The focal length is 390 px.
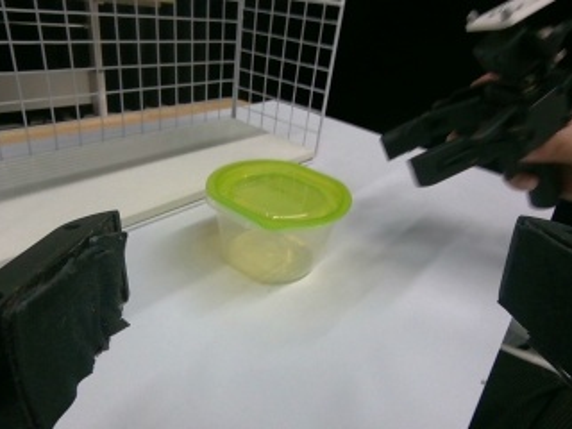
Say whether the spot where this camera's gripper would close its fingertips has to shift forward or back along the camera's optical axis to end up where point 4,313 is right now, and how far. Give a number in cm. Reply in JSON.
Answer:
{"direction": "back", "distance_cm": 6.1}

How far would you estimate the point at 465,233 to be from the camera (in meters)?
0.399

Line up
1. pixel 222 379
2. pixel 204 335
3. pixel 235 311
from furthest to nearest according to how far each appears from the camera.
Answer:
pixel 235 311
pixel 204 335
pixel 222 379

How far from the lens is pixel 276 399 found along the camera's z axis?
8.12 inches

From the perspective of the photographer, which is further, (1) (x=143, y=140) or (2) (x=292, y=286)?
(1) (x=143, y=140)

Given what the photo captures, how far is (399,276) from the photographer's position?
0.319 metres

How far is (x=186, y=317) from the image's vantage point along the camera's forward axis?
24.7cm

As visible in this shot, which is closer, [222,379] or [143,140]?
[222,379]

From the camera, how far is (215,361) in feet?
0.725

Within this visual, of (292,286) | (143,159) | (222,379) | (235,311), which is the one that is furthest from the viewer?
(143,159)

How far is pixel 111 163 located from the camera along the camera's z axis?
388mm

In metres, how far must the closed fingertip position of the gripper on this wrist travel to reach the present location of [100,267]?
0.058

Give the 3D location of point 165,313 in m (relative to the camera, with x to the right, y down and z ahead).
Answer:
(-0.078, 0.064, 0.247)

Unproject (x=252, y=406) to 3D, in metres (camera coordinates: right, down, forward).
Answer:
(-0.017, 0.100, 0.201)

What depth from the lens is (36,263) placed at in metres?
0.063

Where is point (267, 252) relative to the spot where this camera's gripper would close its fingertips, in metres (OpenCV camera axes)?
(-0.020, 0.019, 0.151)

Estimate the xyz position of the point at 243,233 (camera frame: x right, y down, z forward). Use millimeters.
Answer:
(-28, 13, 261)

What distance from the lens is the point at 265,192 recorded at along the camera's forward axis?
1.014ft

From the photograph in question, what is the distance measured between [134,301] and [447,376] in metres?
0.203

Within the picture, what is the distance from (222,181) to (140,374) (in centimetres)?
14.1

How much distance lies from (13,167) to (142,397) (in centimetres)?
27.6

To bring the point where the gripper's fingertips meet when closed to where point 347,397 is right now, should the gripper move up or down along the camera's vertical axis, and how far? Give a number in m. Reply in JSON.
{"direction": "down", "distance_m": 0.093}

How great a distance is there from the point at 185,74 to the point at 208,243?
1.400 ft

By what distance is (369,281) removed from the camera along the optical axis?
30.7 centimetres

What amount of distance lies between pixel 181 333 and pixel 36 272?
18.7cm

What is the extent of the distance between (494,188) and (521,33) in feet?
0.944

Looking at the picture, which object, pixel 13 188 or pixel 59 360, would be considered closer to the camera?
pixel 59 360
